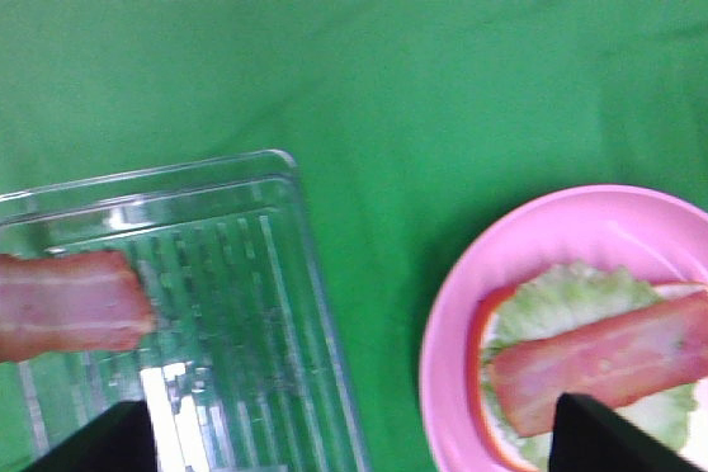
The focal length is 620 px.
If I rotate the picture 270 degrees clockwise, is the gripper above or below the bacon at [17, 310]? Above.
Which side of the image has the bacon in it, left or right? Left.
